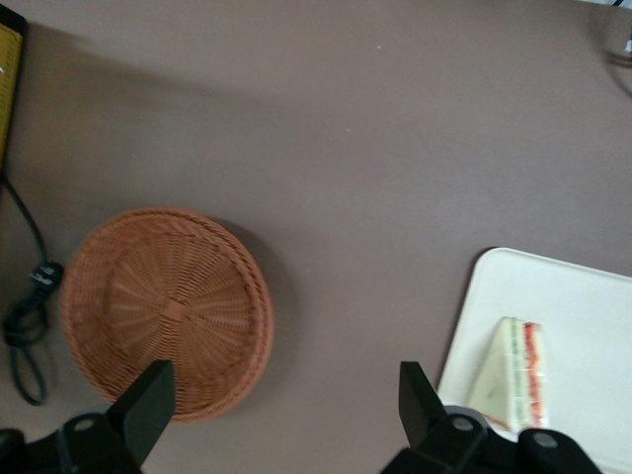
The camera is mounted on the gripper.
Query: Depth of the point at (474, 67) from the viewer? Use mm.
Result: 486mm
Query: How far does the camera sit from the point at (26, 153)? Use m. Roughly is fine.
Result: 0.55m
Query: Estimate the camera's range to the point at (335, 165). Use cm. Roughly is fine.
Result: 51cm
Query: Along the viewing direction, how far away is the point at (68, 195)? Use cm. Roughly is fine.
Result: 55cm
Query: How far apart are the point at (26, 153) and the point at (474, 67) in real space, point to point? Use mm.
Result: 633mm
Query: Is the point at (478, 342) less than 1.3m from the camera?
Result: yes
